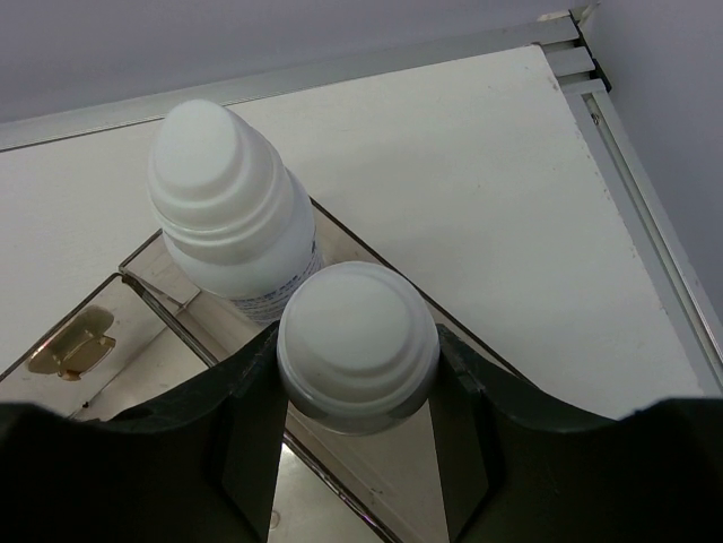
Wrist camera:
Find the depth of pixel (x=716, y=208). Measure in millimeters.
267 mm
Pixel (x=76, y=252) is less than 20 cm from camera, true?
no
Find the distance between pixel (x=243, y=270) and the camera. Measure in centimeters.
11.4 cm
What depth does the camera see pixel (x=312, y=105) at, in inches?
11.3 in
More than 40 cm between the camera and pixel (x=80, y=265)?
no
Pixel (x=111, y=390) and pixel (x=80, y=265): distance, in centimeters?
7.6 cm
